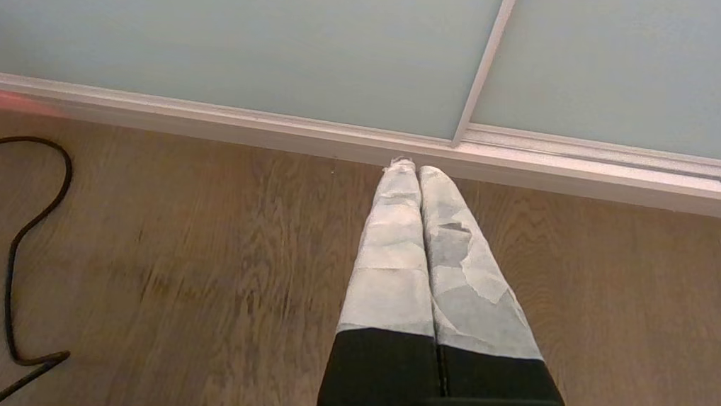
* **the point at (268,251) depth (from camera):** 74.0 cm
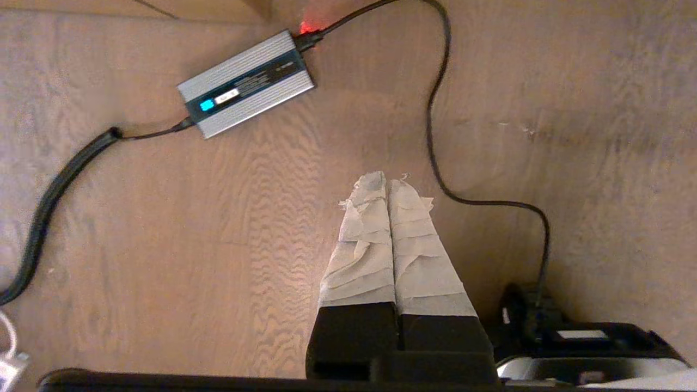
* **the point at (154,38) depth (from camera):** 62.9 cm
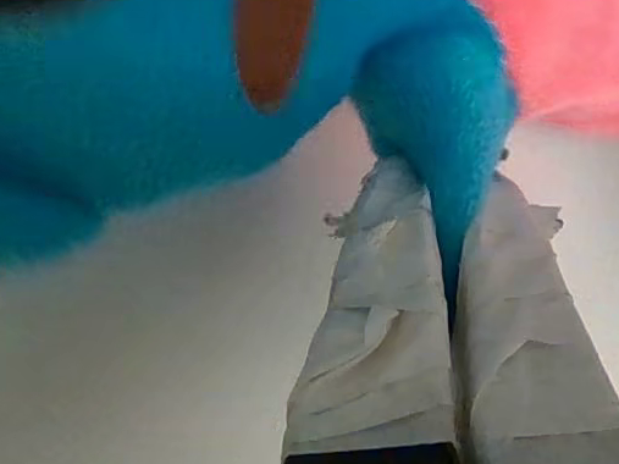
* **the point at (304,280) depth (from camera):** 15.8 cm
